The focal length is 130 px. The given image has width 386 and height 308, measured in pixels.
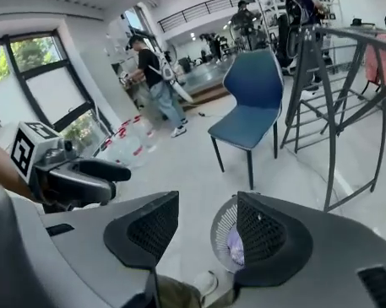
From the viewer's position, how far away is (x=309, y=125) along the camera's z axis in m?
0.932

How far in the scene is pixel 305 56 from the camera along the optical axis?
27.4 cm

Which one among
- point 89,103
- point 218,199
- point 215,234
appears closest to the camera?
point 215,234

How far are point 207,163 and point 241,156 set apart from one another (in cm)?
33.3

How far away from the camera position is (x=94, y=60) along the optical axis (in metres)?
1.330

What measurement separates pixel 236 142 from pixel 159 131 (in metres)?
1.841

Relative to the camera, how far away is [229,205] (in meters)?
0.617

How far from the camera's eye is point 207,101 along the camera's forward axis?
231.3cm

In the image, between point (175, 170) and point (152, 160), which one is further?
point (152, 160)

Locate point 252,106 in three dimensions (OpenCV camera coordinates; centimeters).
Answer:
(43.7, -34.4, 81.8)

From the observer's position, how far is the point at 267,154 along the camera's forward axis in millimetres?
984

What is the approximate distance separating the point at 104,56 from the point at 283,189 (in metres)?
2.564

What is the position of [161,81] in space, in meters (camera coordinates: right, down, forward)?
(-0.475, -1.008, 1.595)

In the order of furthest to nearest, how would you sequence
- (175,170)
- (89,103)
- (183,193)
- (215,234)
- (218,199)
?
(89,103), (175,170), (183,193), (218,199), (215,234)

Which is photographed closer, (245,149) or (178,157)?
(245,149)

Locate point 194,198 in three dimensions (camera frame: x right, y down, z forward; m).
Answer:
(0.011, 0.369, 1.043)

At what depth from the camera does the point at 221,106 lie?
199.3cm

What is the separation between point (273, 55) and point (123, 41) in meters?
2.556

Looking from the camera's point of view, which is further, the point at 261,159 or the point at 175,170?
the point at 175,170

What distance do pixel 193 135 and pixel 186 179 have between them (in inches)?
27.34

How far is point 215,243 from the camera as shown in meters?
0.525

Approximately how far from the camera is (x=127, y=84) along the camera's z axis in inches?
67.48

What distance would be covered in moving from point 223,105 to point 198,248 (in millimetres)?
1948
